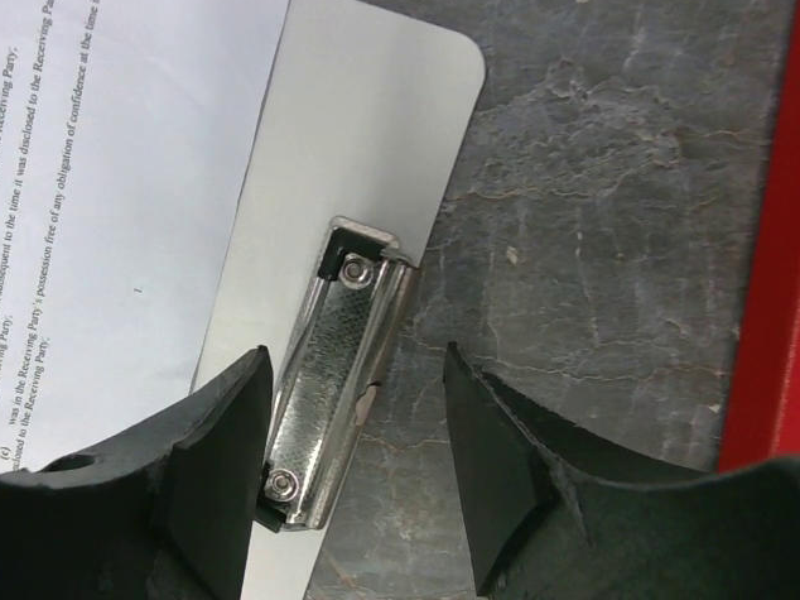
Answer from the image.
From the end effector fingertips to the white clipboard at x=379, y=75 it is 3.2 in.
